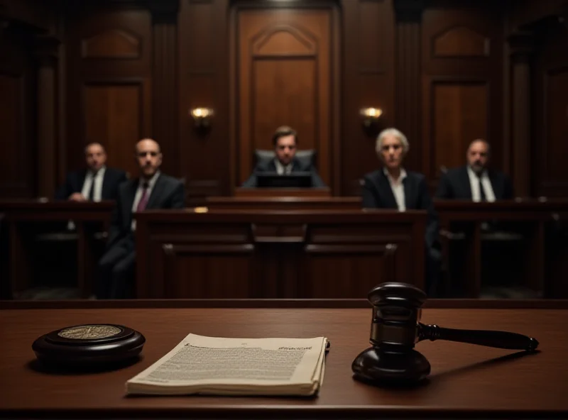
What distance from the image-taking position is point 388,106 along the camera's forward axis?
26.8 ft

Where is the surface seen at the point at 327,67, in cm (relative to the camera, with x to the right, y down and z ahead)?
(56, -182, 837)

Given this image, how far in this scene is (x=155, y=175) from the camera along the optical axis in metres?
5.24

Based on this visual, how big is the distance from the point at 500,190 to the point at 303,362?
577cm

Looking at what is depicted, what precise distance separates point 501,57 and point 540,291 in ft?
14.1

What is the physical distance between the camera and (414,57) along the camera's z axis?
8.20m

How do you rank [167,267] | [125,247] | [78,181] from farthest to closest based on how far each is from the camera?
[78,181] > [125,247] > [167,267]

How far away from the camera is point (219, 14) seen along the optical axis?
8180 millimetres

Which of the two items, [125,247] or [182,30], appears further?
[182,30]

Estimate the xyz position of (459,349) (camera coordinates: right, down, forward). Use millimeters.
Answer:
(324, 258, 1218)

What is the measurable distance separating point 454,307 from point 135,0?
7.58m

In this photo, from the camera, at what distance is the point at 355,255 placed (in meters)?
3.85

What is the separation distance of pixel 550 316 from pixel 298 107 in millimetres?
7037

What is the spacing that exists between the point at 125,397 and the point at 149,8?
26.2 feet

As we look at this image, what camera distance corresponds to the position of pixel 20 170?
26.7ft

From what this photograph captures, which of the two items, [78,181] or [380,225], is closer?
[380,225]

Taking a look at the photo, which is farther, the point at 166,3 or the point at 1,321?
the point at 166,3

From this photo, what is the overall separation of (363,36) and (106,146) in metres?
3.52

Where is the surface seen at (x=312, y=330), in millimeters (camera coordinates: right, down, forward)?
(60, 254, 1383)

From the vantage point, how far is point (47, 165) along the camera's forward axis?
326 inches

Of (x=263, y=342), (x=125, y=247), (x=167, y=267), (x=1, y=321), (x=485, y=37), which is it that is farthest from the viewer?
(x=485, y=37)

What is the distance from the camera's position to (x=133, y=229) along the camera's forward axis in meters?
4.85

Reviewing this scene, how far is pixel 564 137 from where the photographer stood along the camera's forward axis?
7797 mm
